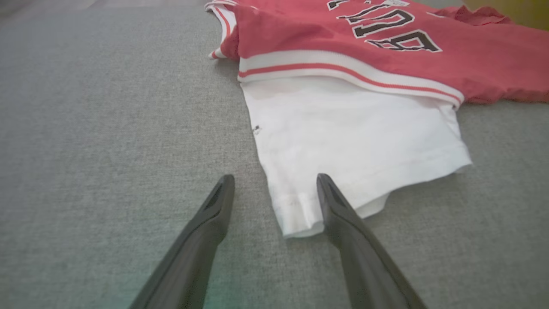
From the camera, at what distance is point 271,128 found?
12.6 centimetres

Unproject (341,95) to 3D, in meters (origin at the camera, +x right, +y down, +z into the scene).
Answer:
(0.044, -0.046, 0.141)

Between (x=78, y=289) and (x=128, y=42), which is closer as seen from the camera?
(x=78, y=289)

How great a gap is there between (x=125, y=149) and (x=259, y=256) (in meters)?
0.09

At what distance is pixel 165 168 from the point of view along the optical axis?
11.0 cm

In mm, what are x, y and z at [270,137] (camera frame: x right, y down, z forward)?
(-3, -15, 122)

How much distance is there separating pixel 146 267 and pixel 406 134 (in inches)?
5.81

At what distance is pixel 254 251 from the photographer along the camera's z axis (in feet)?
0.30

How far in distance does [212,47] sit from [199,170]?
0.13 meters

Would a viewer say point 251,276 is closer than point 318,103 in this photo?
Yes

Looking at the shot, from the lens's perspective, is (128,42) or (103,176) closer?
(103,176)

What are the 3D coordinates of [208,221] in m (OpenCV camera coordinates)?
(-0.024, 0.021, 0.076)

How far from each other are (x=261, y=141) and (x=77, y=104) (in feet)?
0.42

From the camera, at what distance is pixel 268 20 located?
0.13 m

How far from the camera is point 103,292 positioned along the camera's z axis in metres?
0.08

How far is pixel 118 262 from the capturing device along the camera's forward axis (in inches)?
3.40

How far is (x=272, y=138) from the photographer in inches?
4.79

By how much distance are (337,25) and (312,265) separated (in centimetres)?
22.2

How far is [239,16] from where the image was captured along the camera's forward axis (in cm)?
12.8

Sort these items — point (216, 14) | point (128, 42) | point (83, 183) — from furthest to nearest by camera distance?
point (216, 14) > point (128, 42) > point (83, 183)

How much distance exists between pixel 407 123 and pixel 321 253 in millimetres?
93

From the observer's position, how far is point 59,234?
0.09m

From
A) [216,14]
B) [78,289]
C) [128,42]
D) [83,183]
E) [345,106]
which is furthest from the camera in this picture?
[216,14]
